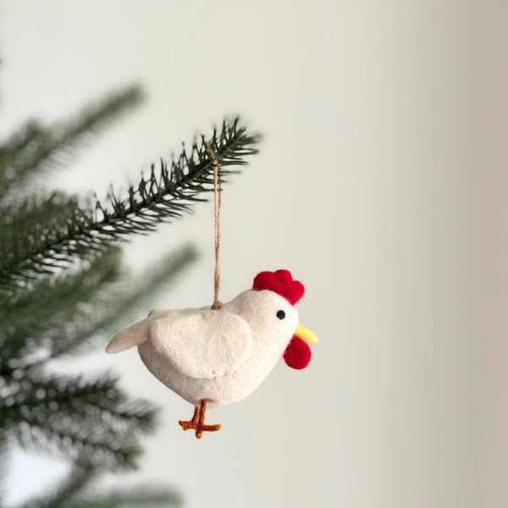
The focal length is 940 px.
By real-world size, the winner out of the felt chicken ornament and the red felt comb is the felt chicken ornament.
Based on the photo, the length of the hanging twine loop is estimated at 8 centimeters.
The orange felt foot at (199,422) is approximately 2 centimeters in width.
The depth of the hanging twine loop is 48 centimeters.
